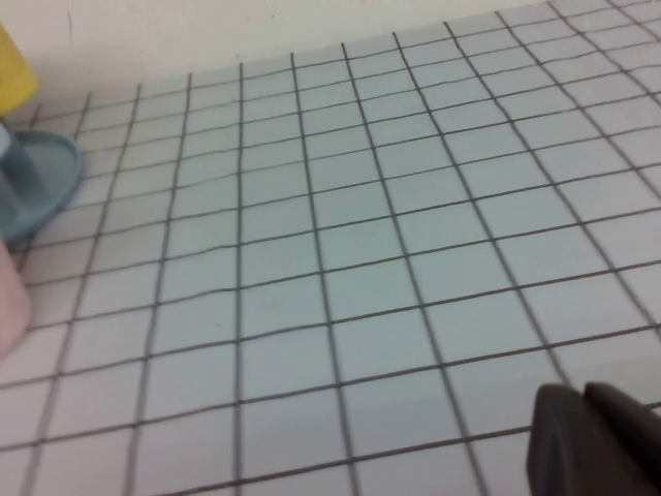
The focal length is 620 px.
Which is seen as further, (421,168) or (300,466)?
(421,168)

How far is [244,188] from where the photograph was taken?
415 mm

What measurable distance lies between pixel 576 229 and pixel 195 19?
37.1 centimetres

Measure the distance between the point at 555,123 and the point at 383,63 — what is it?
165mm

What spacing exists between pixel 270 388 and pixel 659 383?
6.53 inches

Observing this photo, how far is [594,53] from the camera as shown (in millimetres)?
481

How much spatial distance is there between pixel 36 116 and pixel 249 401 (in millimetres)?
384

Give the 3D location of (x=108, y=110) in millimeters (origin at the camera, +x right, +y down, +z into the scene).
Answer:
(-181, -124, 533)

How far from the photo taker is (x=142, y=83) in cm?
56.4

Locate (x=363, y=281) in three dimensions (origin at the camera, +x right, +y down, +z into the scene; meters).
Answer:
(0.022, 0.014, 0.331)

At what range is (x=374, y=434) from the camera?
0.26 meters

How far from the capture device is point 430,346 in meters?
0.29

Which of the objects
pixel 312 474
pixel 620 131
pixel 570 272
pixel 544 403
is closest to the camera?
pixel 544 403

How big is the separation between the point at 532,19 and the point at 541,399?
51.2 centimetres

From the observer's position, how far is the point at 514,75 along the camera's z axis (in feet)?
1.55

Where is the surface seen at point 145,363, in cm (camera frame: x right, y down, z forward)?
(-8.8, 5.4, 31.3)

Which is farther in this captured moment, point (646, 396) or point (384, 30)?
point (384, 30)

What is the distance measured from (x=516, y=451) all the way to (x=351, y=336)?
0.09m

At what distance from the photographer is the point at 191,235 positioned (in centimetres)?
38.6

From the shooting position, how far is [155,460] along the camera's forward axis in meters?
0.27

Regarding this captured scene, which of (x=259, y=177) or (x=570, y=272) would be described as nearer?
(x=570, y=272)

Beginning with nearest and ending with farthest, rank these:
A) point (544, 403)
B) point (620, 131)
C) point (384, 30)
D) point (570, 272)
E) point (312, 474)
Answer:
point (544, 403)
point (312, 474)
point (570, 272)
point (620, 131)
point (384, 30)

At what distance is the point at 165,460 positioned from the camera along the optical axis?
0.883 feet
